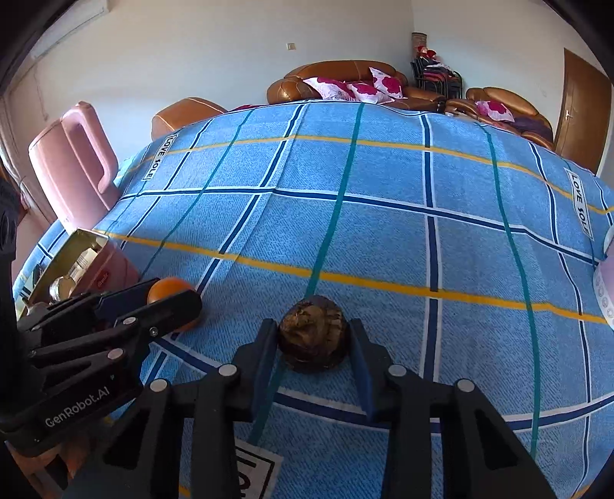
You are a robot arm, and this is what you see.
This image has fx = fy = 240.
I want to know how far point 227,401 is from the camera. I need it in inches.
approximately 2.5 in
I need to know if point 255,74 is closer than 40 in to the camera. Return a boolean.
false
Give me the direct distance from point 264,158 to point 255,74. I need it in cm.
approximately 237.2 cm
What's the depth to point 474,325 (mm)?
approximately 112 mm
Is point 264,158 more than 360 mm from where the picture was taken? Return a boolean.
false
